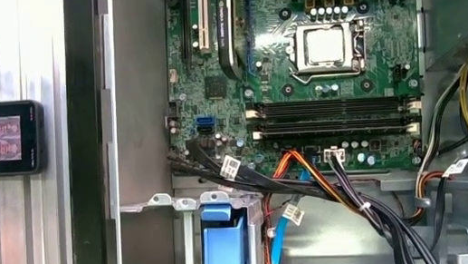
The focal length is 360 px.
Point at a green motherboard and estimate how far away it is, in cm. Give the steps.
Pixel: (292, 49)
Edges: (168, 64), (418, 64)
Size in pixels = 418 - 168 = 250 px
Real size ~ 24.3 cm
Distance from the camera = focal length * real size / size in pixels = 360 * 24.3 / 250 = 35.0 cm
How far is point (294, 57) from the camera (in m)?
0.346
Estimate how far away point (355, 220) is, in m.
0.360
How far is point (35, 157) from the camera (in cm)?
37.9
